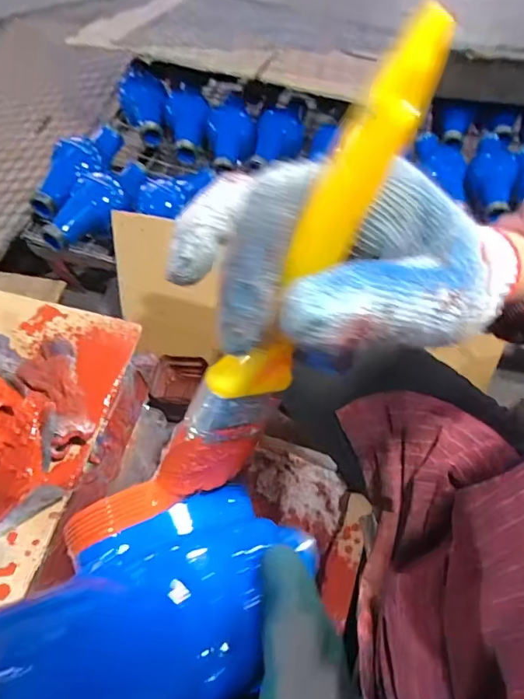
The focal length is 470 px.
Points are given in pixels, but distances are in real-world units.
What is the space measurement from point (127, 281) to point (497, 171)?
0.72m

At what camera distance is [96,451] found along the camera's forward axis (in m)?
0.54

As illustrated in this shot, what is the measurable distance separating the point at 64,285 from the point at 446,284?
37.94 inches

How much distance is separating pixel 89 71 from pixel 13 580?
4.200ft

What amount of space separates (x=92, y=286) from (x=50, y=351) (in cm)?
56.5

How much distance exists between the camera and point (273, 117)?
40.49 inches

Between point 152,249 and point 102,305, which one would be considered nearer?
point 152,249

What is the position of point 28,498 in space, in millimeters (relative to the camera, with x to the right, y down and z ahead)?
(-206, 134, 429)

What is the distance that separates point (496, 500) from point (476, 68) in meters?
0.87

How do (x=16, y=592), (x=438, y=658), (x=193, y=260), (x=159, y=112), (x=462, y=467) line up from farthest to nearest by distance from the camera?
(x=159, y=112) > (x=16, y=592) > (x=462, y=467) > (x=438, y=658) > (x=193, y=260)

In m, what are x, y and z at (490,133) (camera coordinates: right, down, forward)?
(0.498, -0.464, 1.011)

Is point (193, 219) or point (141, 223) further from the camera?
point (141, 223)

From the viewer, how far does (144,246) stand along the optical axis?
831mm

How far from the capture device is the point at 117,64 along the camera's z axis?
1.23 m

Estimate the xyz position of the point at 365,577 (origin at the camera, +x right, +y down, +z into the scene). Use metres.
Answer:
(0.093, 0.207, 0.395)

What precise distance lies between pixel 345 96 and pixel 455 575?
906 millimetres

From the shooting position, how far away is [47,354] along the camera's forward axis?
0.52 m

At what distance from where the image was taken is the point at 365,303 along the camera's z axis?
137mm

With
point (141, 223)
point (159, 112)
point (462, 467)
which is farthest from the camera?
point (159, 112)

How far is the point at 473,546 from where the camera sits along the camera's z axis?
257 millimetres

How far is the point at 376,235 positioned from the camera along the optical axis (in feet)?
0.48

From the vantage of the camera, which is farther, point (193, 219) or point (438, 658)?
point (438, 658)

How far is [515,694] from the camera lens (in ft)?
0.63
